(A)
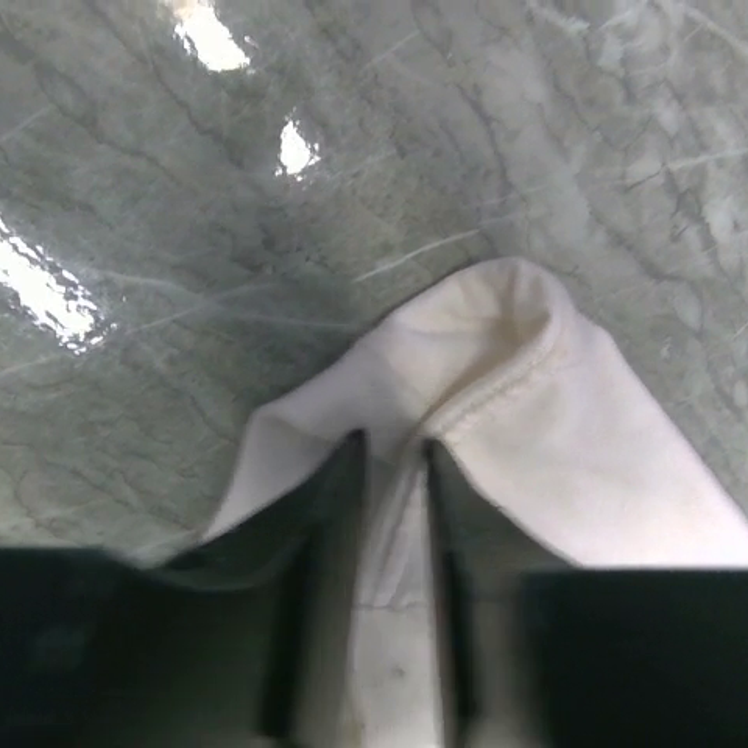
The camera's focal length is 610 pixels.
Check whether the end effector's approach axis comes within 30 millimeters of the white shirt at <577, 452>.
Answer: nope
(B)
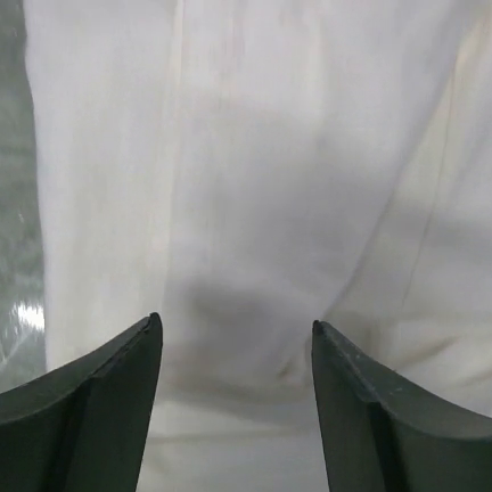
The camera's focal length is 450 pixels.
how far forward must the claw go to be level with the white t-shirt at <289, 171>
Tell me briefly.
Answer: 71 millimeters ahead.
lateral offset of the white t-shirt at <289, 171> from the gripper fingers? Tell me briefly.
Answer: Maybe 20 millimeters to the right.
